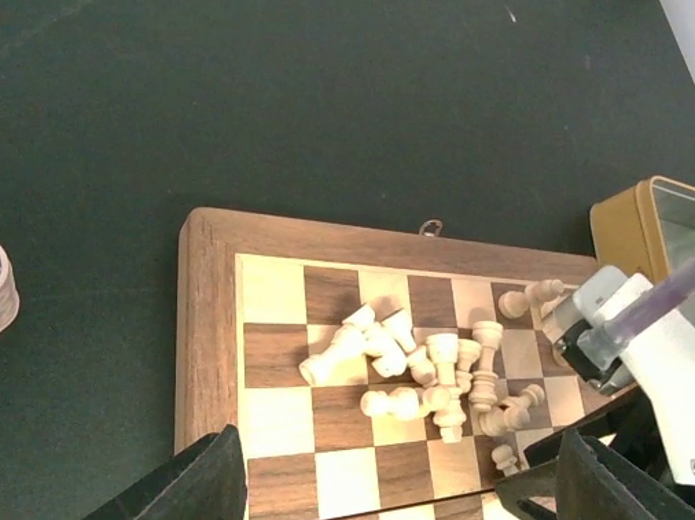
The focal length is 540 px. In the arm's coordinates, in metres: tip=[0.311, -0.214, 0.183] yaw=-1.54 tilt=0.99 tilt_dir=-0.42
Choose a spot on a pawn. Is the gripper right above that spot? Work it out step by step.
Pawn: pixel (504, 458)
Going straight down, the gripper lands at: (184, 486)
Offset right in the picture ≈ 0.157 m
Offset up in the picture ≈ 0.017 m
Picture right, in the arm's axes = (cos(yaw), sin(yaw)) = (cos(-1.54), sin(-1.54)) = (0.031, -1.000)
Picture up, in the arm's axes = (-sin(yaw), cos(yaw)) = (1.000, 0.031)
Move = offset right × picture right + offset up × picture up = 0.157 × (0.031, -1.000) + 0.017 × (1.000, 0.031) = (0.022, -0.156) m
New position = tip + move = (0.311, -0.214) + (0.022, -0.156) = (0.333, -0.370) m
Length of the move = √(0.022² + (-0.156)²) = 0.158 m
Lined up (within 0.02 m)? 0.158 ≥ 0.02, so no
